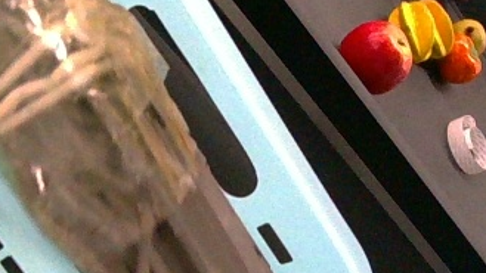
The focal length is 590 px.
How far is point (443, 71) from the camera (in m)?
1.043
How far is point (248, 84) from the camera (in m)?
0.283
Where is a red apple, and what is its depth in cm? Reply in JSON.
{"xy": [377, 52], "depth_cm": 76.3}
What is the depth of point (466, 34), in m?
1.071
